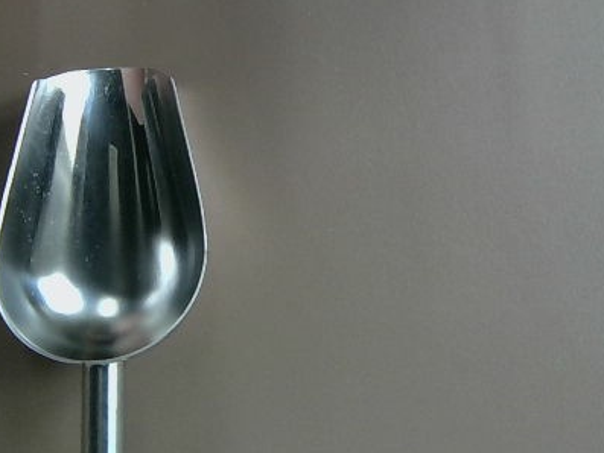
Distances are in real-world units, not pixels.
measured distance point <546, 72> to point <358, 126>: 10.3 cm
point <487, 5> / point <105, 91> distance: 20.4 cm
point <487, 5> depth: 36.4 cm
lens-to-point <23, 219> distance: 33.2 cm
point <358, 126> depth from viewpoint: 36.3 cm
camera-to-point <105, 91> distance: 35.3 cm
